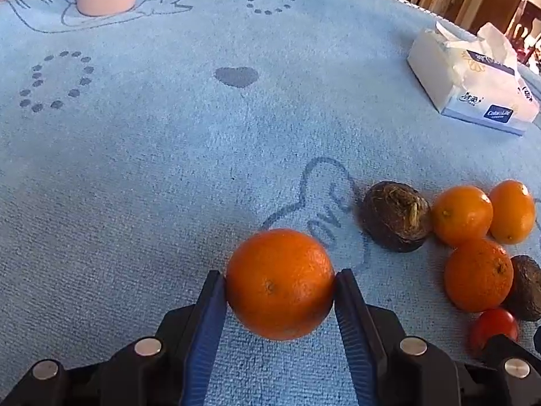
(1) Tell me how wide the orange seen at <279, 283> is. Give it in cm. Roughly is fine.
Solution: 4 centimetres
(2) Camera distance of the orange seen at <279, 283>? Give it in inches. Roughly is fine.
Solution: 4 inches or so.
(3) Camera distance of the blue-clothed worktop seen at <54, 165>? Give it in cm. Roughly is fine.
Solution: The depth is 15 centimetres.
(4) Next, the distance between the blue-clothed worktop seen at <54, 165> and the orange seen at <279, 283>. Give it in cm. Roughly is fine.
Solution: Roughly 13 centimetres in a straight line.
